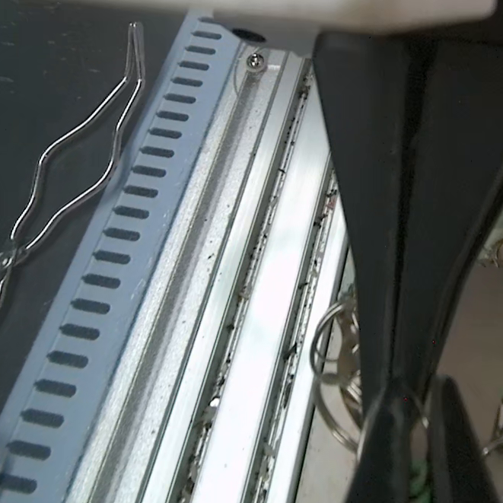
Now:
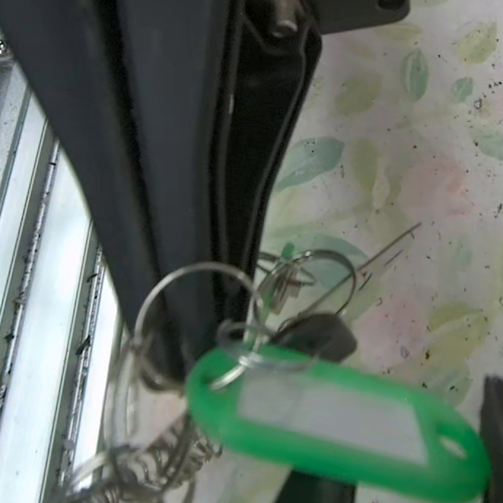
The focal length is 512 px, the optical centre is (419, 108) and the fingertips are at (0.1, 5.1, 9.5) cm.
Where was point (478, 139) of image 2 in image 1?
out of view
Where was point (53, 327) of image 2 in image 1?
[267, 330]
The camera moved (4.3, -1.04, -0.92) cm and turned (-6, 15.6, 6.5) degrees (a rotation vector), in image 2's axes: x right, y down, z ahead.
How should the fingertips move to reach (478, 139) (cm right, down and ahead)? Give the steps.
Match in image 1: out of view, so can't triangulate
Depth by eye ≈ 32.2 cm
Right of the camera = (x − centre x) × depth / focal length = (478 − 419) × 32.2 / 512 = 3.7 cm
Down from the camera = (y − centre y) × depth / focal length = (139 − 108) × 32.2 / 512 = 1.9 cm
From the fingertips = (right, down, depth) − fingertips = (3.7, 1.9, 32.2) − (0.1, 5.1, 9.5) = (3.6, -3.2, 22.7) cm
Between the fingers? no
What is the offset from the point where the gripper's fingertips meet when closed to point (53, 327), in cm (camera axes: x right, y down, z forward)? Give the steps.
Match in image 1: (267, 330)
Lens distortion: small
Corrected for the turn = (267, 330) rotated by (6, -15.6, -6.5) degrees = (136, 316)
Parallax in x = 136 − 53 = 83 px
Pixels from centre = 136 − 419 = -283 px
Depth = (focal length × move right − pixels from centre × move ahead) / parallax = (512 × 4.3 − (-283) × (-0.92)) / 83 = (2201.6 − 260.36) / 83 = 1941.24 / 83 = 23.4 cm
Right of the camera ≈ -16.8 cm
Down from the camera ≈ 9.3 cm
From the fingertips = (right, down, depth) − fingertips = (-16.8, 9.3, 23.4) − (0.1, 5.1, 9.5) = (-16.9, 4.2, 13.9) cm
Between the fingers? no
